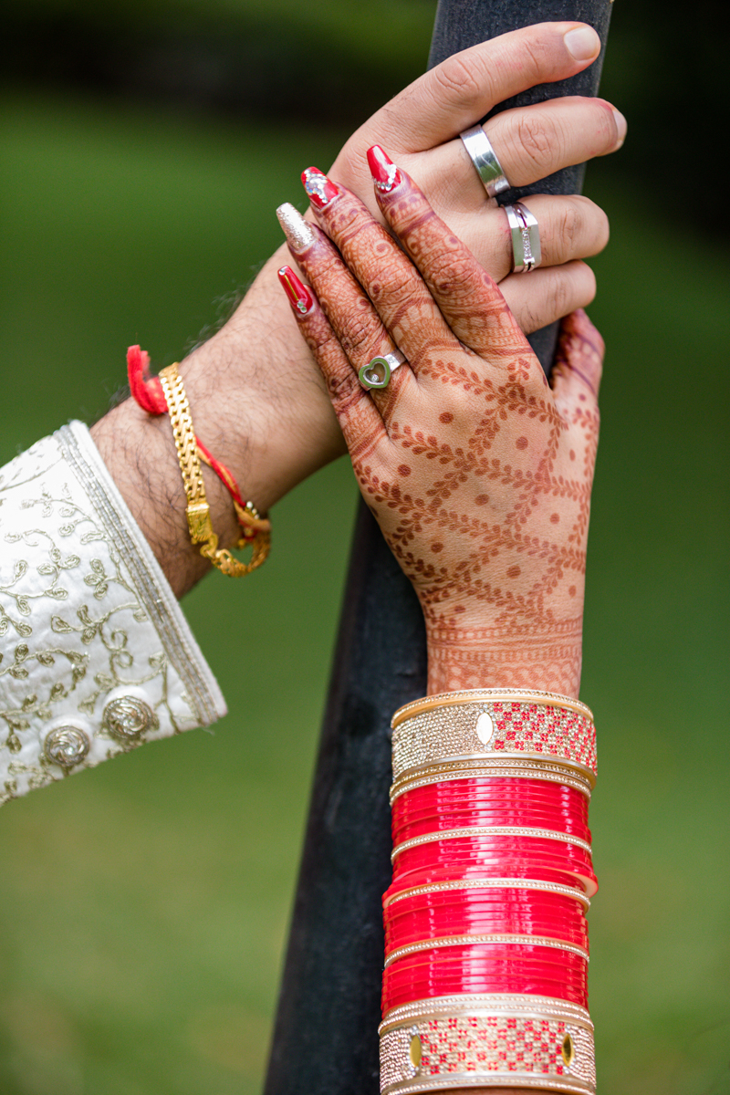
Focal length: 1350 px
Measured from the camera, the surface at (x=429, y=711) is 43 centimeters away.
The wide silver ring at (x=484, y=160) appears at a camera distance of 43 centimeters.
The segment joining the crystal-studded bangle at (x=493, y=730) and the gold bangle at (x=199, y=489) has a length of 13 centimeters.
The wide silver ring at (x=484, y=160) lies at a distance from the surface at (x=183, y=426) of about 14 centimeters.
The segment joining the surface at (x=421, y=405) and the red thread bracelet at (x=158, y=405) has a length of 10 centimeters.
